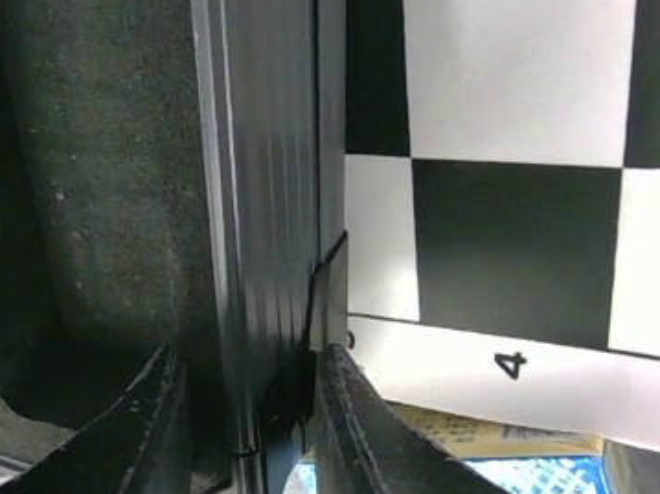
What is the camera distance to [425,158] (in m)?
0.156

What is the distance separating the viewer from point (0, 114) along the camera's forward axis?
13.7 centimetres

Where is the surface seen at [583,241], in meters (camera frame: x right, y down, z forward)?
(0.047, -0.001, 0.153)

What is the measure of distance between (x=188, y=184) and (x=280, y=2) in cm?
3.8

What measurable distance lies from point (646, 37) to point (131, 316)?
10.2 centimetres

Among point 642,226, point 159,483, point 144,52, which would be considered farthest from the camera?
point 642,226

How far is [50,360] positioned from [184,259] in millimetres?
39

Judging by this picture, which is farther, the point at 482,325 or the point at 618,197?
the point at 482,325

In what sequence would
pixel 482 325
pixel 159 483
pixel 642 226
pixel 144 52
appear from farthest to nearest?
1. pixel 482 325
2. pixel 642 226
3. pixel 144 52
4. pixel 159 483

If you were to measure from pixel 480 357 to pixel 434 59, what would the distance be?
0.064 meters

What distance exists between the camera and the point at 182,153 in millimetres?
133

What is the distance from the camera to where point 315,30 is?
121 millimetres

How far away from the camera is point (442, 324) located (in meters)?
0.171

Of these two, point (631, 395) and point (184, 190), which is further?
point (631, 395)

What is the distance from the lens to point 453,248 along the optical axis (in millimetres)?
162

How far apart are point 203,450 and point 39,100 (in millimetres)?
68

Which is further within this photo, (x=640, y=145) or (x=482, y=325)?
(x=482, y=325)

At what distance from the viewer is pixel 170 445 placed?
0.093 m

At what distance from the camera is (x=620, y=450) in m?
0.168

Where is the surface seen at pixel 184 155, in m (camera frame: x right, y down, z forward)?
(-0.025, -0.015, 0.133)

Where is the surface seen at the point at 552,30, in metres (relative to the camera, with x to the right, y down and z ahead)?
(0.037, -0.037, 0.139)

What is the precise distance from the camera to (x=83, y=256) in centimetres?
14.8

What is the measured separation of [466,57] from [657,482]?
0.321ft
